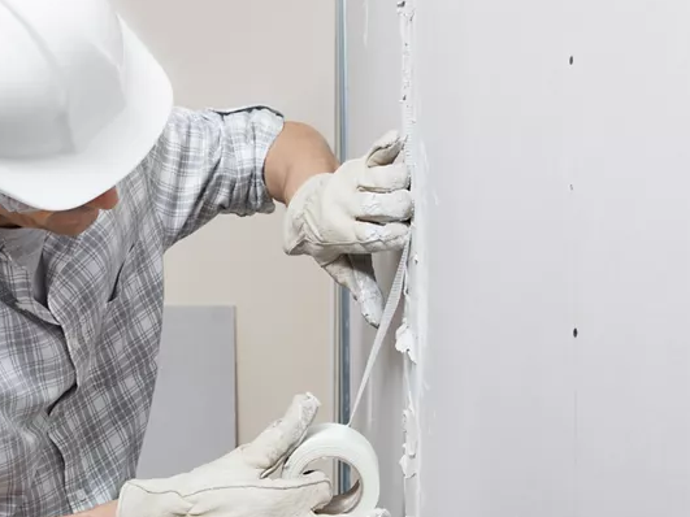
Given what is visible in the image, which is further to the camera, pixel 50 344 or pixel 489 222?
pixel 50 344

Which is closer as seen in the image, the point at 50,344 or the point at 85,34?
the point at 85,34

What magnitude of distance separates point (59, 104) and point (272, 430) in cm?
47

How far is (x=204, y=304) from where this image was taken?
2.76 m

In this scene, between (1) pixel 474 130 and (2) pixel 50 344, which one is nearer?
(1) pixel 474 130

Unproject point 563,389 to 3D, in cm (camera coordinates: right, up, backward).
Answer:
(17, -10, -81)

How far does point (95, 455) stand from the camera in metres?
1.62

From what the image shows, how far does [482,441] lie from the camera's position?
1.06 m

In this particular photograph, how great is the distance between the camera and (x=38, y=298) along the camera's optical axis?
4.90 ft

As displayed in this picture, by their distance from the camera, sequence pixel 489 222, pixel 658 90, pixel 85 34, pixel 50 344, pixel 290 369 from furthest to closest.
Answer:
pixel 290 369 > pixel 50 344 > pixel 85 34 > pixel 489 222 > pixel 658 90

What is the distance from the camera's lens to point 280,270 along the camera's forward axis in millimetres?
2771

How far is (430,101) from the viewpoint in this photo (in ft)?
4.09

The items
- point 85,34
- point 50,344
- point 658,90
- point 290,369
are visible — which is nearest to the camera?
point 658,90

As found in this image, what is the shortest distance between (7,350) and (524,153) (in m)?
0.82

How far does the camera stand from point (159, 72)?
1454 millimetres

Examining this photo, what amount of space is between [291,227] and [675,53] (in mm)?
984

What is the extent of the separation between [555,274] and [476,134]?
27 centimetres

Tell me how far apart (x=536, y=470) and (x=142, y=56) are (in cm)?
83

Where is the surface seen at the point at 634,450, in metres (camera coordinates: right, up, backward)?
(0.19, -0.12, -0.68)

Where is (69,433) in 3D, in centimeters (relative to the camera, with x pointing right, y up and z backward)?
(-40, -26, -158)

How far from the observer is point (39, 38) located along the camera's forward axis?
1.19 m

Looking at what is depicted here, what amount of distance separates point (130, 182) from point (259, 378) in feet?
4.14

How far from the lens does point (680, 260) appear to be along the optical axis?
0.60 m
